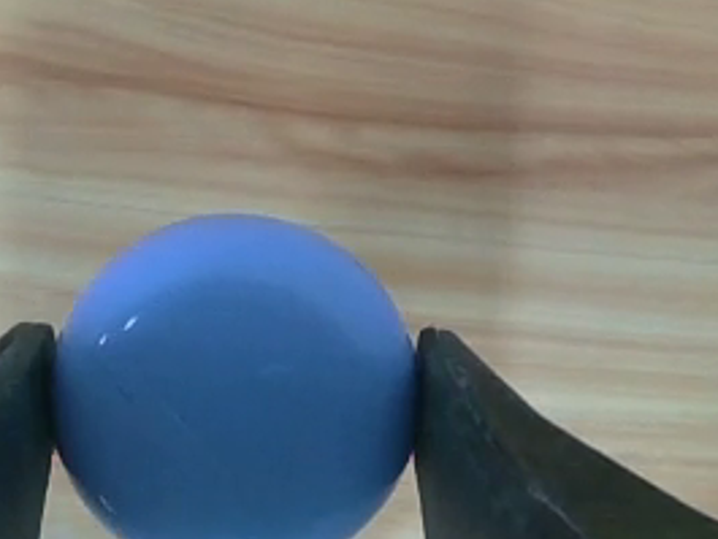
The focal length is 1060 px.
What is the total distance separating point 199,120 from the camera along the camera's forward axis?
22.3cm

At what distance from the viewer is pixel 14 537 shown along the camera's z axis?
4.68 inches

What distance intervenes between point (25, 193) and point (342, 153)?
69 mm

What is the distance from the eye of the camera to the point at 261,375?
0.429 ft

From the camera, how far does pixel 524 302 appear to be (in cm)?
22.9

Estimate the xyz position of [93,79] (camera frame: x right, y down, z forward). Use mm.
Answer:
(-57, -41, 222)

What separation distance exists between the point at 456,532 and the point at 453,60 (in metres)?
0.133

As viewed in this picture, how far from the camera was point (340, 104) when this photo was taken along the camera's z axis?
0.733ft

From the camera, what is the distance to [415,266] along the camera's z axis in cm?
22.7

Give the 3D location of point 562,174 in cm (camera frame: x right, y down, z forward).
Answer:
(4.3, -2.0, 22.6)

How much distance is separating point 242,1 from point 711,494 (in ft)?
0.478

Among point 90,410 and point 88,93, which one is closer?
point 90,410

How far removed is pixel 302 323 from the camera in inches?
5.18

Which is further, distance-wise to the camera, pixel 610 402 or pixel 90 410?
pixel 610 402

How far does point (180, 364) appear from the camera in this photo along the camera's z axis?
13.0 cm

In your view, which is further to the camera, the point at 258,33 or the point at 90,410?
the point at 258,33

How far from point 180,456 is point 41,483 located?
1.8 centimetres

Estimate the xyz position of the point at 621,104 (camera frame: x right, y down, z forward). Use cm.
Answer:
(5.5, -3.5, 22.5)

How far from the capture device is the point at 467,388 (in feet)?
0.394

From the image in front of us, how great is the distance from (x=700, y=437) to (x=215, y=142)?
0.399 feet

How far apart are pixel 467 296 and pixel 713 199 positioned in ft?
0.183
